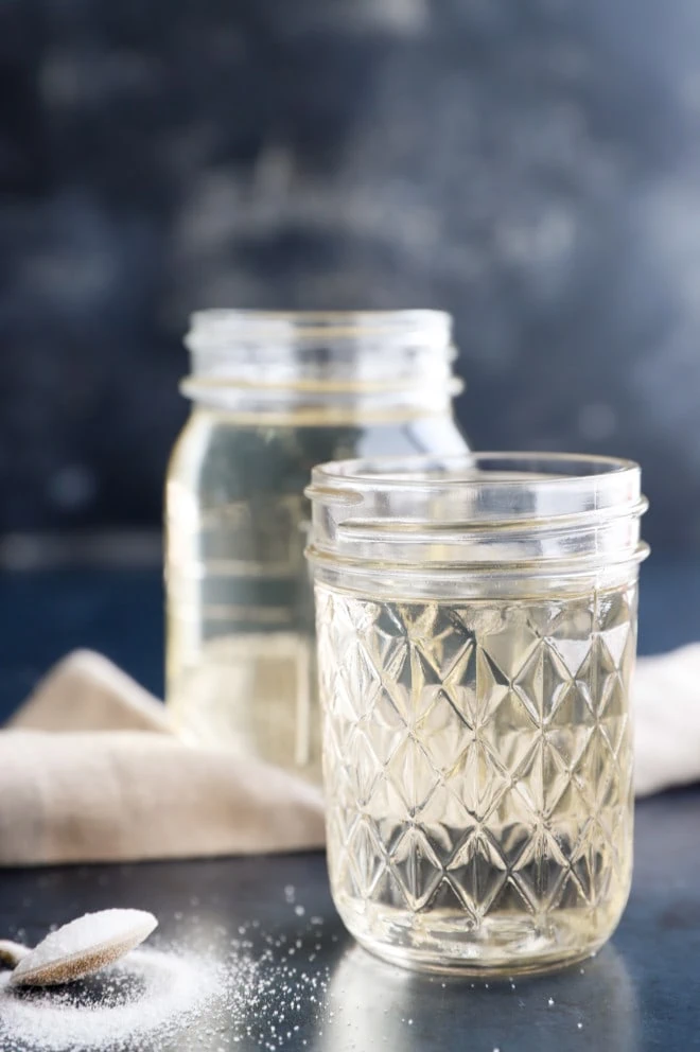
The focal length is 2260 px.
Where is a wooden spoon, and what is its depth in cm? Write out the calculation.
Location: (79, 947)
Edges: (10, 977), (155, 918)
Size in pixels = √((155 − 10)² + (977 − 918)²) = 157 px
Physical size ≈ 3.2 cm
Distance from the camera = focal length × physical size / size in pixels = 2260 × 3.2 / 157 = 46.1 cm
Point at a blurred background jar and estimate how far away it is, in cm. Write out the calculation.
Location: (264, 502)
Edges: (204, 740), (337, 314)
Size in pixels = √((337 − 204)² + (740 − 314)²) = 446 px
Physical size ≈ 11.7 cm
Distance from the camera = focal length × physical size / size in pixels = 2260 × 11.7 / 446 = 59.3 cm
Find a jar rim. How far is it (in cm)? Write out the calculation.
Location: (475, 515)
Edges: (313, 519), (644, 509)
Size in pixels = √((644 − 313)² + (519 − 509)²) = 331 px
Physical size ≈ 6.8 cm
Distance from the camera = focal length × physical size / size in pixels = 2260 × 6.8 / 331 = 46.4 cm
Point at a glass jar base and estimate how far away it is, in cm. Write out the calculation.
Location: (480, 944)
Edges: (351, 933), (604, 942)
Size in pixels = √((604 − 351)² + (942 − 933)²) = 253 px
Physical size ≈ 5.2 cm
Distance from the camera = focal length × physical size / size in pixels = 2260 × 5.2 / 253 = 46.5 cm
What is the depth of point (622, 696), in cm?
47.6
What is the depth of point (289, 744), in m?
0.58
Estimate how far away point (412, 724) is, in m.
0.47
